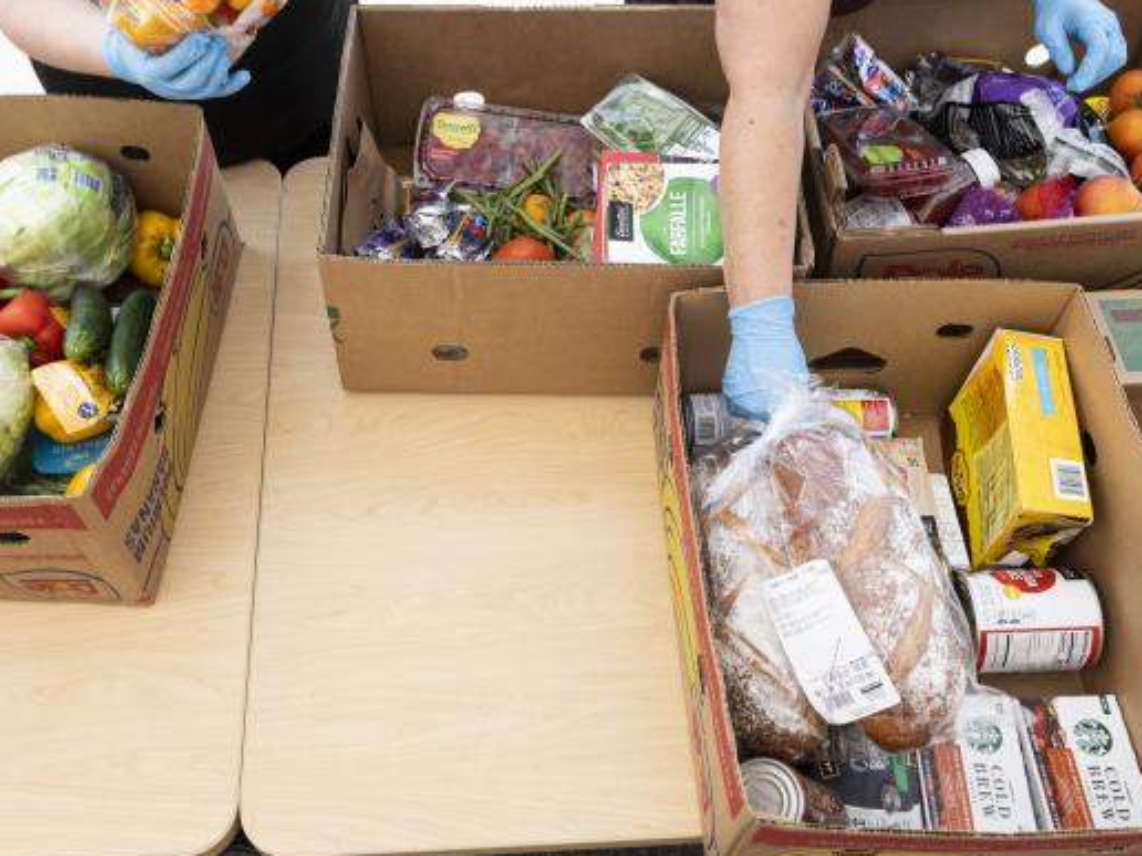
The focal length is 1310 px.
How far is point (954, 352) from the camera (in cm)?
117.7
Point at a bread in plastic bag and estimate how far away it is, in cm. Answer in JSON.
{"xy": [866, 558], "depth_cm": 99.8}
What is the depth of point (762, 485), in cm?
104.9
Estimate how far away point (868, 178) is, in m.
1.26
